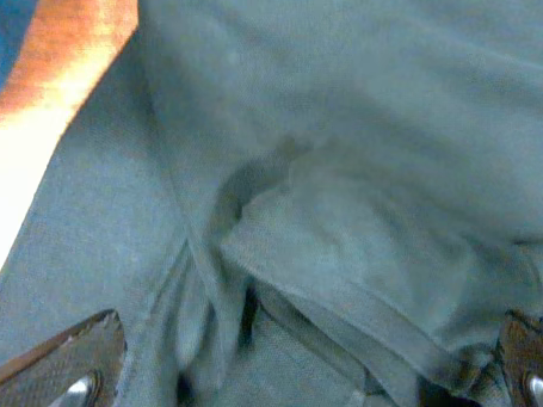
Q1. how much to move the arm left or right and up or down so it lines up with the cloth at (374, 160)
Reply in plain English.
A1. For the TCP to aim directly at the cloth at (374, 160), the required in-plane correction is 2.8 cm to the right and 0.6 cm up.

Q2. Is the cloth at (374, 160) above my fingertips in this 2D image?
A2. Yes.

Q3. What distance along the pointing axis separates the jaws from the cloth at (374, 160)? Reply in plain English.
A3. Ignoring sideways offset, the cloth at (374, 160) is ahead of the fingertips along the approach axis by 9.8 cm.

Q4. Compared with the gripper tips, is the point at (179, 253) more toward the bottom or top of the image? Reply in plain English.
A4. The point at (179, 253) is nearer the top of the image than the gripper tips.

